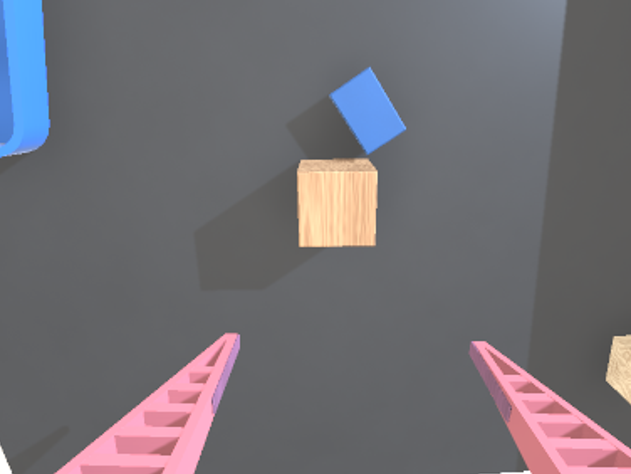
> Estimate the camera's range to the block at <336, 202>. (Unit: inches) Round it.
8in.
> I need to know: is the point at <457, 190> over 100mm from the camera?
Yep.
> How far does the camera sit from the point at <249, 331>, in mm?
286mm.
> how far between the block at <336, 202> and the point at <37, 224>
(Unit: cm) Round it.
21cm.
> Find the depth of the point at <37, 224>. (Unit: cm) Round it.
26cm.
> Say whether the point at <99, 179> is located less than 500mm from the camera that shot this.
Yep.
